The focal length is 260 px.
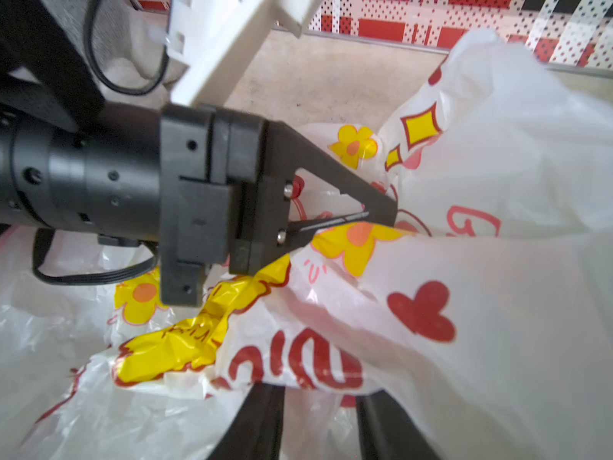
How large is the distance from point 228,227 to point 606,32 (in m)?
0.443

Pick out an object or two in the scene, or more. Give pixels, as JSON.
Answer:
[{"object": "bag", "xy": [504, 279]}]

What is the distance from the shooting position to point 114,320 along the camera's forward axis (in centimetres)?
15.5

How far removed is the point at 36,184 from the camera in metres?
0.099

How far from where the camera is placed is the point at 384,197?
0.132 metres

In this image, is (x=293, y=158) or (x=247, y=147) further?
(x=293, y=158)

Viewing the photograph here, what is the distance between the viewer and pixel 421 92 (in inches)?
5.66

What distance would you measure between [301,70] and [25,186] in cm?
31.9

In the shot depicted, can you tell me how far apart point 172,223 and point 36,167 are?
0.186ft

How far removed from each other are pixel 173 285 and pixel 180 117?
0.055m

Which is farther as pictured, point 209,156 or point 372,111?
point 372,111

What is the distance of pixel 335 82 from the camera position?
0.316 meters

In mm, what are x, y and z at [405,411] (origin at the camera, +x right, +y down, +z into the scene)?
(26, 45, 68)

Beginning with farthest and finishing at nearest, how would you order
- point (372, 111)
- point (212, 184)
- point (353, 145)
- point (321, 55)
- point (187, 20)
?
point (321, 55) > point (372, 111) > point (353, 145) > point (187, 20) > point (212, 184)

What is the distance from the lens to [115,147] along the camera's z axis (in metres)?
0.101

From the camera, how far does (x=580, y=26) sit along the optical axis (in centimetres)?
27.3

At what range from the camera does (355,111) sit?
0.925 feet

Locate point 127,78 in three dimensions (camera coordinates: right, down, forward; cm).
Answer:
(-19.9, -15.7, 29.1)
